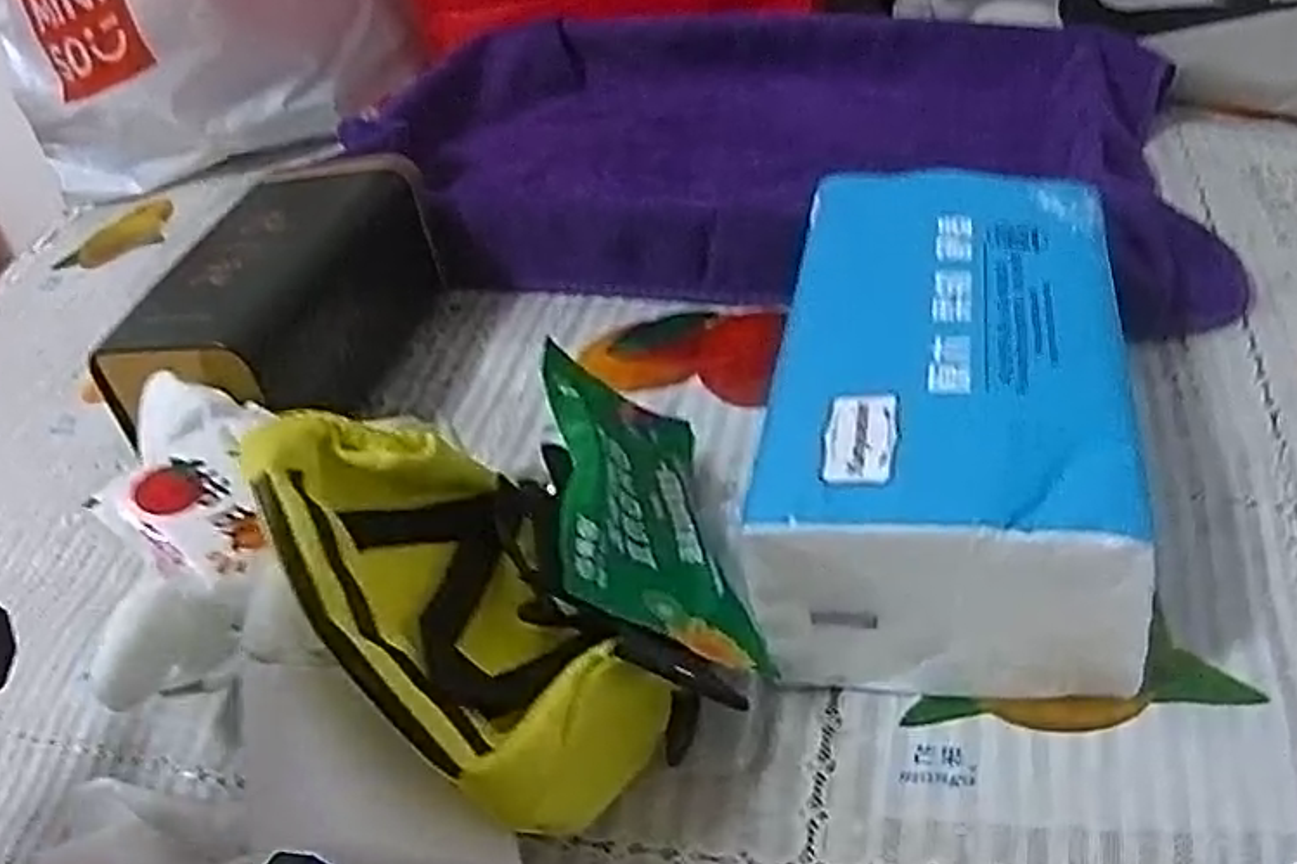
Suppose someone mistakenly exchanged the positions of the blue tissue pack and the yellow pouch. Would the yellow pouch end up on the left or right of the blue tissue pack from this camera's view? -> right
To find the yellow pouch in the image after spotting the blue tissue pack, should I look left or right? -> left
